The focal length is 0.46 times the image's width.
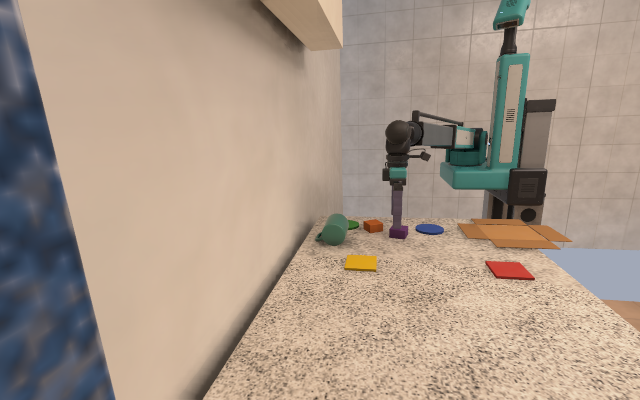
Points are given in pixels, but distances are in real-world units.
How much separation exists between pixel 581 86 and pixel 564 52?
33.3 cm

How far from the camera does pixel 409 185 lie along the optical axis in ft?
10.339

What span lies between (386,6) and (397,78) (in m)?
0.636

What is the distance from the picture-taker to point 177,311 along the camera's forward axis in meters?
0.412

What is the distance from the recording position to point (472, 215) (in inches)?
122.28

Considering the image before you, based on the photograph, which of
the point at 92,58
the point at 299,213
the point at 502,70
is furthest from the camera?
the point at 502,70

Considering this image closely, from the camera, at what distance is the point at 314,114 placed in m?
1.249

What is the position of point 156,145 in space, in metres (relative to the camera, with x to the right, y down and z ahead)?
(-0.198, -0.066, 0.370)

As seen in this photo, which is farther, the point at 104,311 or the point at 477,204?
the point at 477,204

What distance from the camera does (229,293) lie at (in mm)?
555

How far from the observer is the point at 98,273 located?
0.969ft

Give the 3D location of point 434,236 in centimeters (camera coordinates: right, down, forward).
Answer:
(36.3, 11.6, 96.7)

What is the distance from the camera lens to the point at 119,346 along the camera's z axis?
320mm

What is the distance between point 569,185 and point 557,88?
2.958ft

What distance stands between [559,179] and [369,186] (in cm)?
176.9

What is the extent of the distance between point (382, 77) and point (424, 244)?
244.5 centimetres

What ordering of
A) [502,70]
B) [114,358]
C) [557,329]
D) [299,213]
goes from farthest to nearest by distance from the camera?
[502,70] > [299,213] > [557,329] > [114,358]

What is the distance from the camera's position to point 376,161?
3.155m

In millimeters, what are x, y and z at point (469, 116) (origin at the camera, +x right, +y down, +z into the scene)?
(1415, -790, 2888)

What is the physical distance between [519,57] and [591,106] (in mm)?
2132

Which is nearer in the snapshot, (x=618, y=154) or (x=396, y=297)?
(x=396, y=297)

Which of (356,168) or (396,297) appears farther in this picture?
(356,168)

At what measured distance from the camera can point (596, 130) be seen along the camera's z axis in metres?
2.723
